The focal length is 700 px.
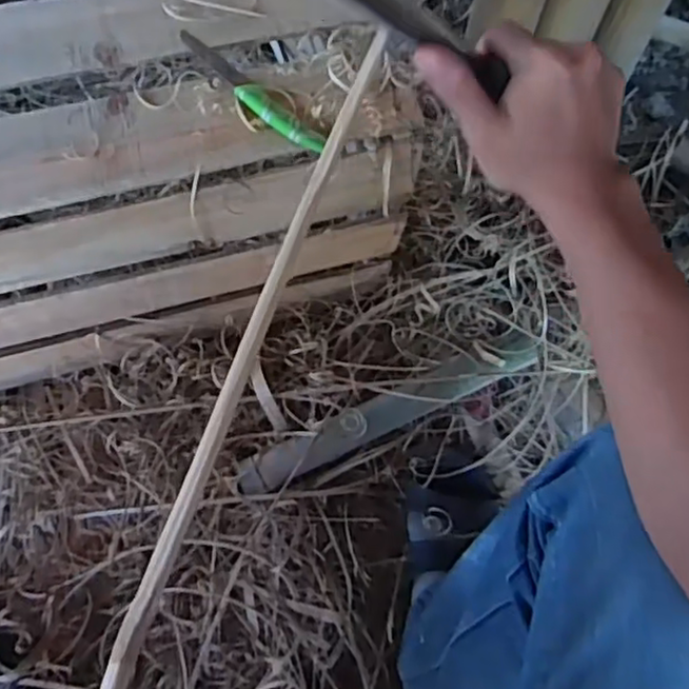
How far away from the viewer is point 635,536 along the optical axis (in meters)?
0.41

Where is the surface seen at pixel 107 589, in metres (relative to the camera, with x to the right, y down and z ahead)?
(-0.248, 0.246, 0.737)

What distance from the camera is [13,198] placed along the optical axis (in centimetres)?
51.7

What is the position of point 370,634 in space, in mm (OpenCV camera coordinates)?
(21, 291, 764)

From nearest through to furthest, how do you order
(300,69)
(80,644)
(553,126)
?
1. (553,126)
2. (300,69)
3. (80,644)

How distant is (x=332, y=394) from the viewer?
762 millimetres

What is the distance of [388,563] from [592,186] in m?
0.53

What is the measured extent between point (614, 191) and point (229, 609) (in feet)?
1.86

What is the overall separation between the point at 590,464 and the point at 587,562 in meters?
0.06

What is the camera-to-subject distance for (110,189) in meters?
0.53

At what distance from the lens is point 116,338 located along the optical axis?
0.76 metres

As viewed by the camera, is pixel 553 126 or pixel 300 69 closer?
pixel 553 126

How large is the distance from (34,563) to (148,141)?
0.48 m

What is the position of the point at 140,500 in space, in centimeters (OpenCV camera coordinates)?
(-22.2, 16.1, 75.6)

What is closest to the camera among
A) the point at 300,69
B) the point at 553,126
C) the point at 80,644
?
the point at 553,126

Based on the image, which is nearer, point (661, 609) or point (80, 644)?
point (661, 609)

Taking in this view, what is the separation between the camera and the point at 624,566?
1.362ft

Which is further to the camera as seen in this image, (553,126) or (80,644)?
(80,644)

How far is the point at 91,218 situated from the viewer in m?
0.54

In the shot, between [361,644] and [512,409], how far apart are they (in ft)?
0.96

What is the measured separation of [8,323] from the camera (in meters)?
0.66

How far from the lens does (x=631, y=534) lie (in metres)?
0.41

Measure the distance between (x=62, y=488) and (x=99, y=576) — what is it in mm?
103
